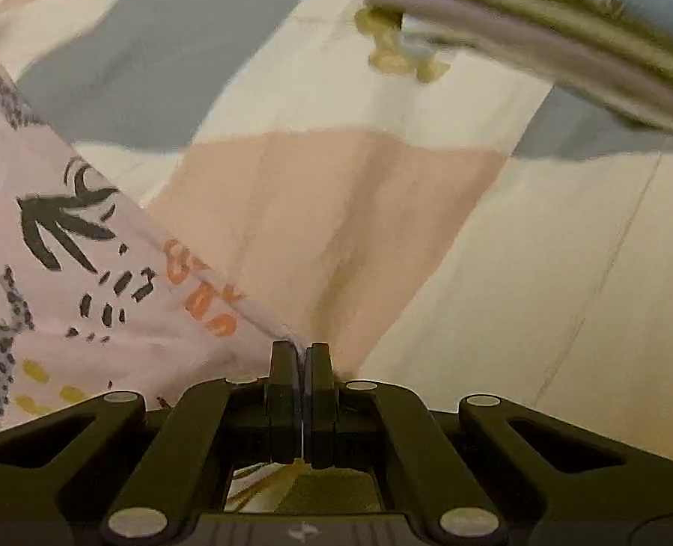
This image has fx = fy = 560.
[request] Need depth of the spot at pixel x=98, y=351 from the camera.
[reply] 188 millimetres.
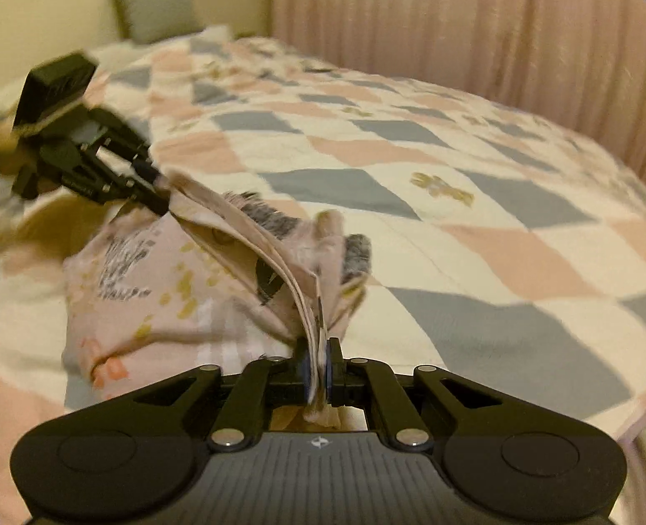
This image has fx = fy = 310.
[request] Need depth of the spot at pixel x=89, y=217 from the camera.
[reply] 278 millimetres.
